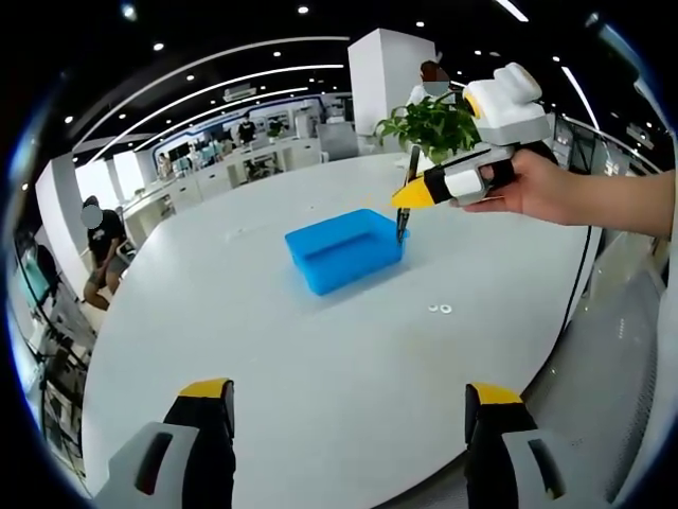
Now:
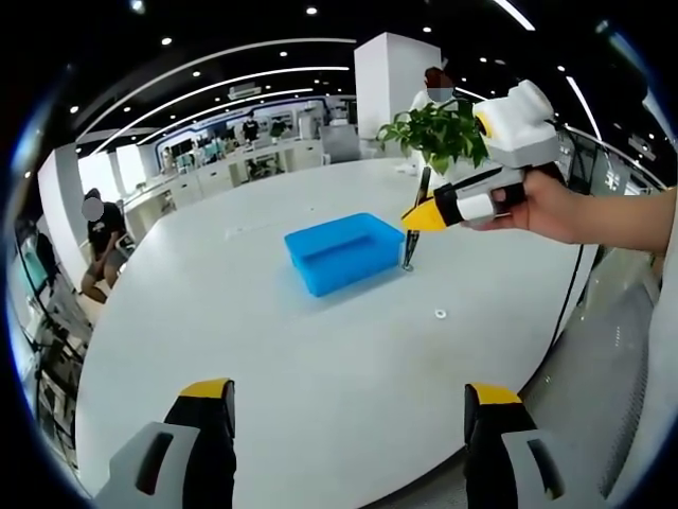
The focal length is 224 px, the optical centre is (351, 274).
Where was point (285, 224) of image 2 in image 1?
[285, 223]
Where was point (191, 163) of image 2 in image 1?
[189, 167]
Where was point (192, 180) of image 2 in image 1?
[190, 184]
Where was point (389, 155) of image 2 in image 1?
[387, 150]
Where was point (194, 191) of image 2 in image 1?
[193, 194]
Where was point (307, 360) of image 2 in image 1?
[312, 360]
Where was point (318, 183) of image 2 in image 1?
[317, 181]
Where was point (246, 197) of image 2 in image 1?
[245, 198]
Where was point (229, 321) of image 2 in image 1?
[231, 324]
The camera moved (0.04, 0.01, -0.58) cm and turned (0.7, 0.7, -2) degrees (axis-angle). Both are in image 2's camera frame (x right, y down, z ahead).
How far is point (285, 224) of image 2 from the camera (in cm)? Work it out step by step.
Same point in image 1: (285, 223)
Lens distortion: small
Without the rotation = (285, 223) rotated by (-0.7, -0.7, 2) degrees = (284, 223)
Parallax in x = 284 - 285 = -1 px, too small to triangulate
Depth: about 52.7 cm
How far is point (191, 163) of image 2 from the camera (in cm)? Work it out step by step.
Same point in image 1: (189, 167)
Lens distortion: too large to triangulate
Depth: about 340.1 cm
